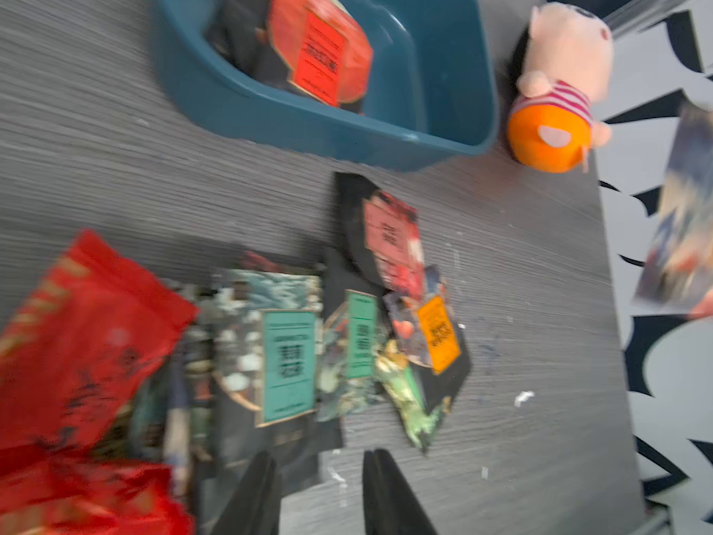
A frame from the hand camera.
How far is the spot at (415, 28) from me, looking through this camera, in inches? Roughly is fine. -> about 13 inches
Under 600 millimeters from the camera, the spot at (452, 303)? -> yep
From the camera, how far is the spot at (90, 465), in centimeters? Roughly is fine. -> about 12 centimeters
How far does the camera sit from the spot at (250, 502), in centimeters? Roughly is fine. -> about 7 centimeters
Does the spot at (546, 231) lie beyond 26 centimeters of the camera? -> yep
